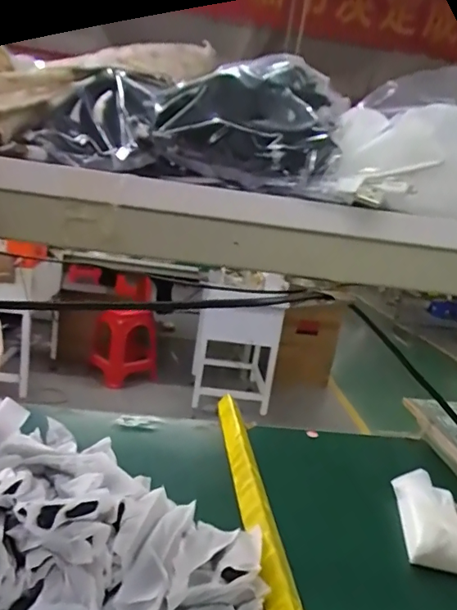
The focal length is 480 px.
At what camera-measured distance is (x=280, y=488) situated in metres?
0.881

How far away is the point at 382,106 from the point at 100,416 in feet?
2.779

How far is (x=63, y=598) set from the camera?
50.9 cm

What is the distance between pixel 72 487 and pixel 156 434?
0.367 m

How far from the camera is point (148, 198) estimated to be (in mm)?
291

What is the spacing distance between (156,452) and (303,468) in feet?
0.987

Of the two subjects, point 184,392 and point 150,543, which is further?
point 184,392

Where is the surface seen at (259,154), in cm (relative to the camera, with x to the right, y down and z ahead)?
(1.8, -9.0, 28.6)

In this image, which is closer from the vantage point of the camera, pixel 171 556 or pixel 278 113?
pixel 278 113

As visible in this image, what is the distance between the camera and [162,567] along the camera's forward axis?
1.719ft

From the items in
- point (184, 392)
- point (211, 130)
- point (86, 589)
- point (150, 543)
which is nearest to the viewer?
point (211, 130)

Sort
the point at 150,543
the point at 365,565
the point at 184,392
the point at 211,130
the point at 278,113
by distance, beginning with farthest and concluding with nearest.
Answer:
the point at 184,392 > the point at 365,565 > the point at 150,543 > the point at 278,113 > the point at 211,130

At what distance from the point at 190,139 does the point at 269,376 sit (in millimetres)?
2627

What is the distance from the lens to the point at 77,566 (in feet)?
1.745

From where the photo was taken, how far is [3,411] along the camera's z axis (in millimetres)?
677

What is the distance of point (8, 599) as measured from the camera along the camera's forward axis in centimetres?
53.4

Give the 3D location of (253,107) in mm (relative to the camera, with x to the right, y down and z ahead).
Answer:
(16, -123, 301)

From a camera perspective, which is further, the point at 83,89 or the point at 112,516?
the point at 112,516

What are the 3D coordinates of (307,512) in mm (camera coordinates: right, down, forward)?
(140, 368, 852)

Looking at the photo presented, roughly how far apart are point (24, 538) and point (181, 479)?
17.48 inches

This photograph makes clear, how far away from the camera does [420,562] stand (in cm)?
68.6

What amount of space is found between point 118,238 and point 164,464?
799 millimetres

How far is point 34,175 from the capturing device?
287mm
